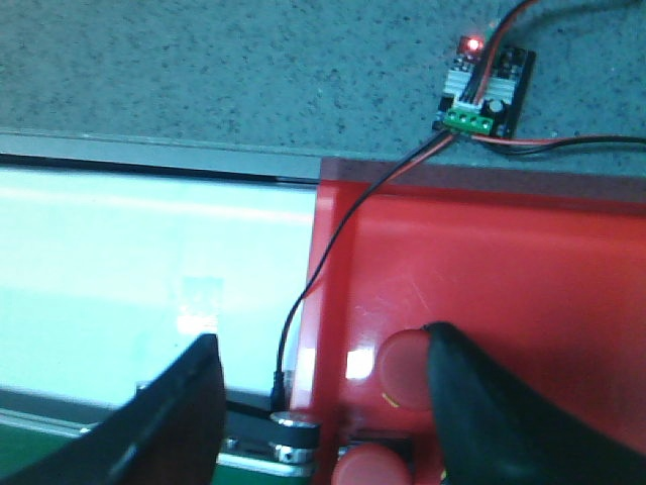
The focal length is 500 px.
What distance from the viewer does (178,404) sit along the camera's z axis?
3.29 inches

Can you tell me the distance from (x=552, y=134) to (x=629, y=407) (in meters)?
0.17

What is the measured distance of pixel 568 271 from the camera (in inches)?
11.90

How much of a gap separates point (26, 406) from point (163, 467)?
33.8cm

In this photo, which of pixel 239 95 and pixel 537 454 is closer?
pixel 537 454

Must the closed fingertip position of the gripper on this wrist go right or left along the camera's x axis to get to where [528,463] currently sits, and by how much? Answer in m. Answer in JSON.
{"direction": "right", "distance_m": 0.024}

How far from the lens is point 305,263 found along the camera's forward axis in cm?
33.7

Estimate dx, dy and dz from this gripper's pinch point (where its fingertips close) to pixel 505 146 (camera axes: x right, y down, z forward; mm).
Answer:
(82, -71, 112)

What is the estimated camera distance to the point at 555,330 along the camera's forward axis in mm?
297

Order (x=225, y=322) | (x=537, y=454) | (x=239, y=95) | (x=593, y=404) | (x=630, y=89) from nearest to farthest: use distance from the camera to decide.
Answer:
(x=537, y=454) → (x=630, y=89) → (x=239, y=95) → (x=593, y=404) → (x=225, y=322)

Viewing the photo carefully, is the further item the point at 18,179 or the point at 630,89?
the point at 18,179

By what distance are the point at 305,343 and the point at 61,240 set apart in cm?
20.9

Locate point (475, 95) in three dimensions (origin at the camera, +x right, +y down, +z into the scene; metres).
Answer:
(0.070, -0.061, 0.224)

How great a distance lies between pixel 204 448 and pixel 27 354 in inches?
12.83

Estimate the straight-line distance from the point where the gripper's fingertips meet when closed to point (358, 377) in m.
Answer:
0.21

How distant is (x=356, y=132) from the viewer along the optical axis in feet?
0.81

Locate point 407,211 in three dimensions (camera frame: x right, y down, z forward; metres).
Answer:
(0.058, -0.013, 0.328)

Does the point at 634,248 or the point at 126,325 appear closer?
the point at 634,248

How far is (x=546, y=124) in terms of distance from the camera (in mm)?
227

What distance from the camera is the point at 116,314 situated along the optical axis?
354 millimetres

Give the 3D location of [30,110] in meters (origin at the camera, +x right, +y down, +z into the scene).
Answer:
(-0.165, -0.068, 0.286)

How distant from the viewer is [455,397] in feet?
0.31

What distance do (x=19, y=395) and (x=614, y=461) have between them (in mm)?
395

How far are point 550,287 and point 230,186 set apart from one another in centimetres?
22.2

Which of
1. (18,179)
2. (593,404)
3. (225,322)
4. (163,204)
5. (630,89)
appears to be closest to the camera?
(630,89)

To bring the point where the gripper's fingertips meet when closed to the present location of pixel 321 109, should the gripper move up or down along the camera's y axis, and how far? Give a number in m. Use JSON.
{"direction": "up", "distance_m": 0.093}

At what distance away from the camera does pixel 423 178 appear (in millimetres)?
261
